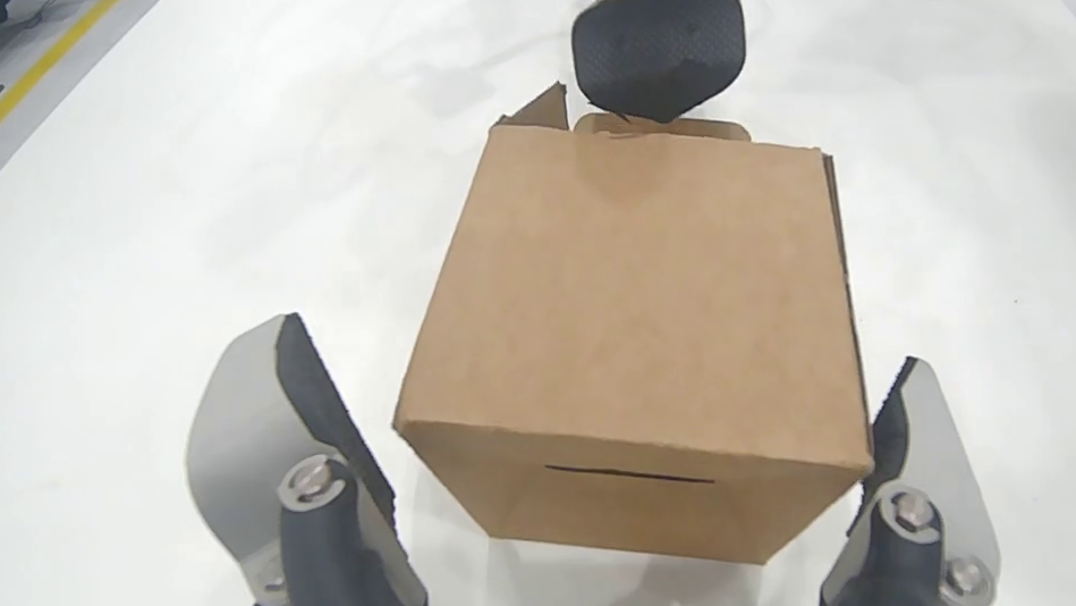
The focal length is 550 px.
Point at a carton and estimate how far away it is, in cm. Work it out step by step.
Position in the image: (637, 317)
Edge pixels: (435, 291), (864, 385)
Apparent span = √((864 − 435)² + (385 − 291)²) = 439 px
Physical span ≈ 8.1 cm
Depth = focal length × physical span ÷ apparent span = 550 × 8.1 ÷ 439 = 10.1 cm
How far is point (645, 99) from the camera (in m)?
0.188
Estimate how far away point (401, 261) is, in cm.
21.6
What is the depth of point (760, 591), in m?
0.149
